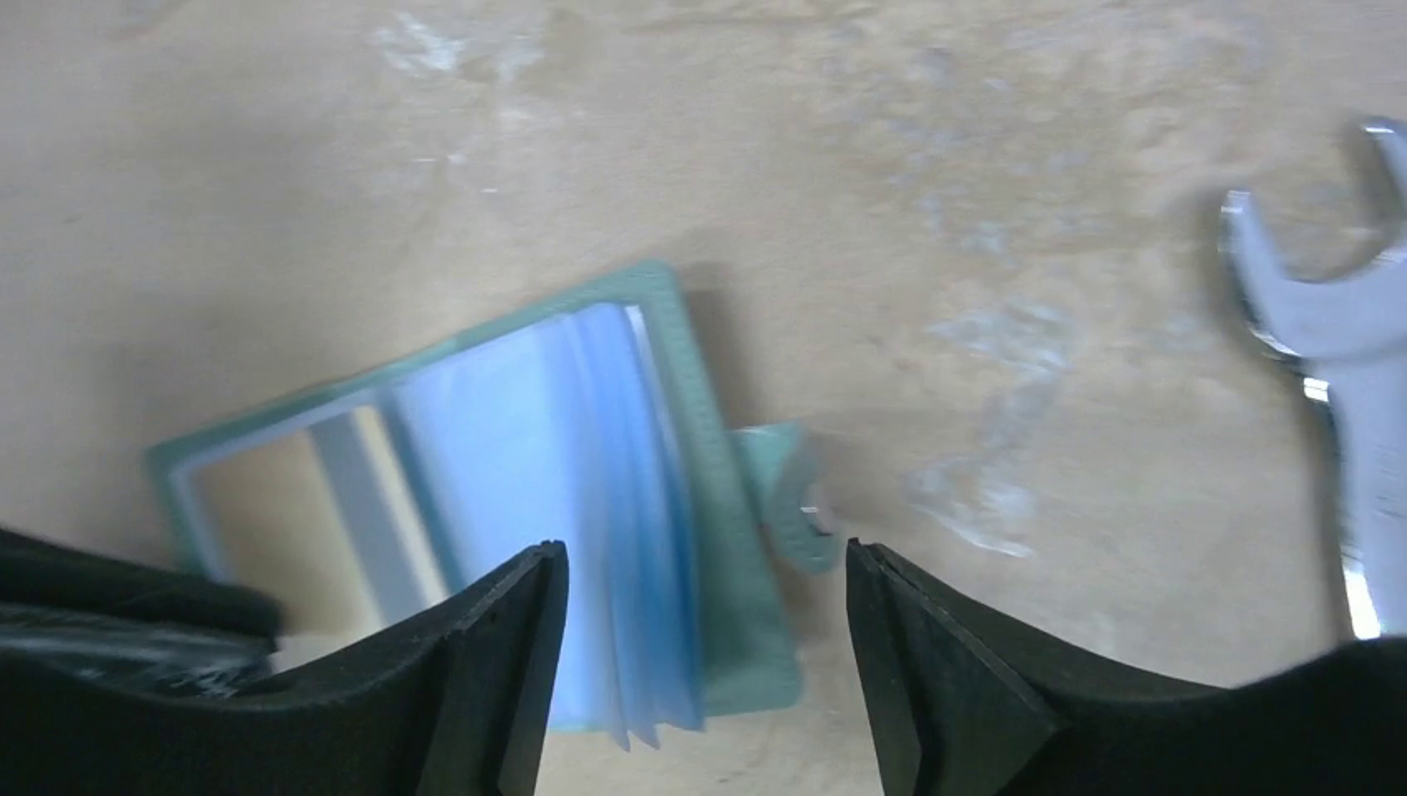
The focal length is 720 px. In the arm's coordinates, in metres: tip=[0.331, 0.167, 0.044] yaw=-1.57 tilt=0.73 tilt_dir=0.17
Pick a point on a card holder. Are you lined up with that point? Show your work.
Card holder: at (354, 468)
Going straight down, the gripper lands at: (721, 555)
Offset right in the image: about -0.091 m
Offset up in the image: about 0.020 m
Image right, in the arm's axes = (cos(yaw), sin(yaw)) = (cos(-1.57), sin(-1.57)) = (0.001, -1.000)
Image up, in the arm's axes = (-sin(yaw), cos(yaw)) = (1.000, 0.001)
Move = offset right * image right + offset up * image up = -0.091 * (0.001, -1.000) + 0.020 * (1.000, 0.001) = (0.020, 0.091) m
Goal = tip + move = (0.331, 0.167) + (0.020, 0.091) = (0.351, 0.258) m
Distance to move = sqrt(0.020^2 + 0.091^2) = 0.093 m
Lined up (within 0.02 m)? 0.093 >= 0.02, so no
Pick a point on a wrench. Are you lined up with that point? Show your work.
Wrench: at (1331, 324)
Going straight down, the gripper lands at: (721, 555)
Offset right in the image: about 0.130 m
Offset up in the image: about 0.052 m
Image right, in the arm's axes = (cos(yaw), sin(yaw)) = (cos(-1.57), sin(-1.57)) = (0.001, -1.000)
Image up, in the arm's axes = (-sin(yaw), cos(yaw)) = (1.000, 0.001)
Move = offset right * image right + offset up * image up = 0.130 * (0.001, -1.000) + 0.052 * (1.000, 0.001) = (0.052, -0.130) m
Goal = tip + move = (0.331, 0.167) + (0.052, -0.130) = (0.383, 0.037) m
Distance to move = sqrt(0.052^2 + (-0.130)^2) = 0.140 m
Lined up (within 0.02 m)? 0.140 >= 0.02, so no
